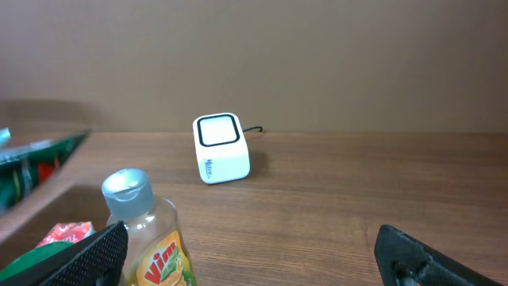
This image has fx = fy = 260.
> What is the depth gap between the gripper fingertips and the bottle at (157, 262), along the approach direction only (cm)? Format: JSON
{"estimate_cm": 6.3}
> From what the wrist cam shows, up or down to be dead-on the bottle at (157, 262)? Format: JSON
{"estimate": "down"}
> Gripper needs to go left or right to reach the bottle at (157, 262)? Format: JSON
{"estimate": "left"}
